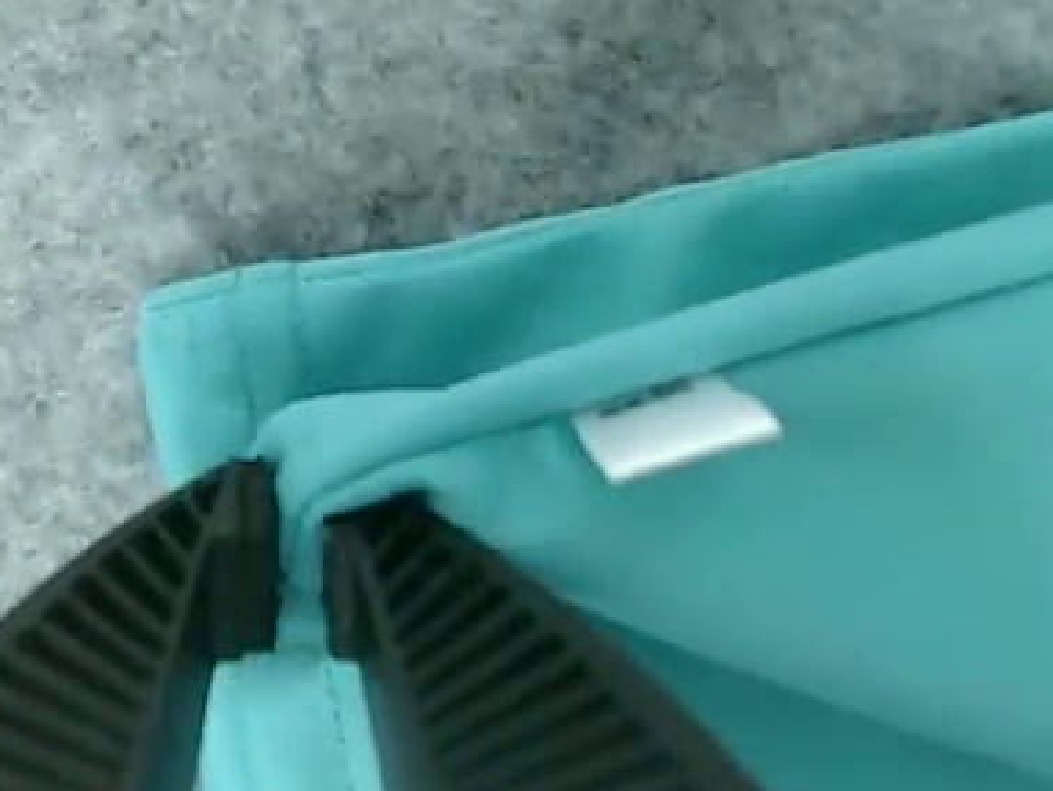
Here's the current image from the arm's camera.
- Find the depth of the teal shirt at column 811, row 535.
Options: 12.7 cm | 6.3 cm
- 12.7 cm
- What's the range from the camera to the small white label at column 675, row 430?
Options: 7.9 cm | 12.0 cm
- 12.0 cm
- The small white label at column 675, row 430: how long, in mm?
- 18 mm
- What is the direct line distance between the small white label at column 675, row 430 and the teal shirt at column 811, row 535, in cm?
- 2.0 cm
